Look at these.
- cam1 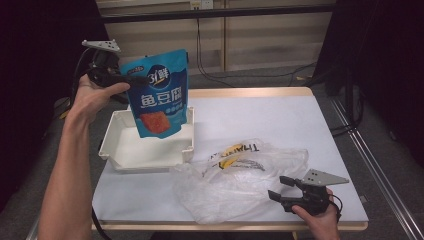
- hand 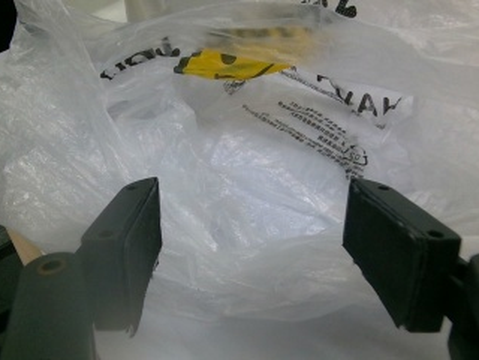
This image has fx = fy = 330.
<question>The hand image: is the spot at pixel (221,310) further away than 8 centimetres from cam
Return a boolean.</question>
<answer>True</answer>
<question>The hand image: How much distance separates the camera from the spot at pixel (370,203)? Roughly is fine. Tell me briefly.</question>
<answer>9 centimetres or so.</answer>
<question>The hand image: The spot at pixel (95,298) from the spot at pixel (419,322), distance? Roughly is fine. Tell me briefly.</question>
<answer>I'd say 7 centimetres.</answer>
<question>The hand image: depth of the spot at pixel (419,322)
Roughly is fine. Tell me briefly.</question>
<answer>Estimated at 7 centimetres.</answer>
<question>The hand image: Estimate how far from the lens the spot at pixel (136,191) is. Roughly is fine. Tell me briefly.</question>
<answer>Roughly 9 centimetres.</answer>
